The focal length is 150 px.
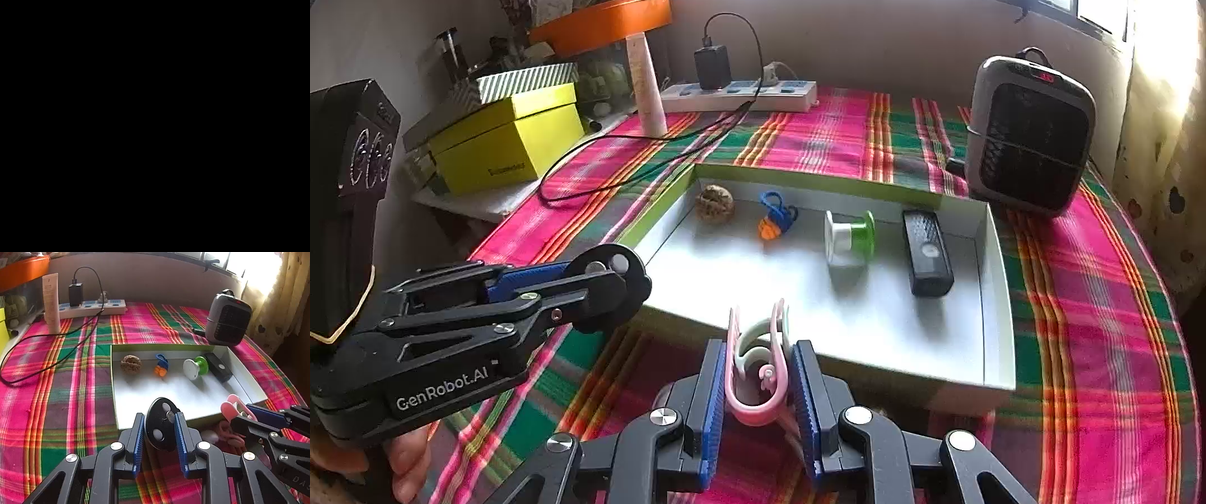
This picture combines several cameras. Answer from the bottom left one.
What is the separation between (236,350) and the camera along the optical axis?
0.372 meters

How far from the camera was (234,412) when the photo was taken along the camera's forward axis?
13.2cm

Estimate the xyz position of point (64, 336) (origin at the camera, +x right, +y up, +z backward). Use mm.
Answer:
(-208, 95, -289)

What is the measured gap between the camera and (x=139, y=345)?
244mm

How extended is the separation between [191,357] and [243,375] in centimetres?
11.0

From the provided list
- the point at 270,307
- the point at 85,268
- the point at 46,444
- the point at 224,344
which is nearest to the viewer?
the point at 46,444

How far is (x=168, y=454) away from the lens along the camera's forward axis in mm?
159

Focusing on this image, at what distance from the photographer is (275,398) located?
0.854 ft

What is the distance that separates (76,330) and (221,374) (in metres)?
0.330

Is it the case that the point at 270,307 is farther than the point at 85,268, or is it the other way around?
the point at 270,307

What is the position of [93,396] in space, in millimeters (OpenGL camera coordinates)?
(-86, -26, -197)

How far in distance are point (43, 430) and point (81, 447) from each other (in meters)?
0.061

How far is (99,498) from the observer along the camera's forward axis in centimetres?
4.2

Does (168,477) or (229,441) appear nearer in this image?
(168,477)

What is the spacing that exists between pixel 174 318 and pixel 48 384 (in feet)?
1.303

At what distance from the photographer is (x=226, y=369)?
25.7 centimetres

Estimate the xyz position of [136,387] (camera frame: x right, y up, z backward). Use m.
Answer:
(-0.027, -0.013, -0.221)

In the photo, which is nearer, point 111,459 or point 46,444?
point 111,459

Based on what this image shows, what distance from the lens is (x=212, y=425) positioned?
7.22 inches

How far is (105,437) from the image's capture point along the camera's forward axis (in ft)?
0.527

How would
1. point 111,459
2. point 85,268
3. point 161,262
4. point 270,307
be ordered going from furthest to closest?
1. point 270,307
2. point 161,262
3. point 85,268
4. point 111,459

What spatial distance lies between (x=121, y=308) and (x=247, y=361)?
0.382 m

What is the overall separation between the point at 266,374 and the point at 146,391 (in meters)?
0.328
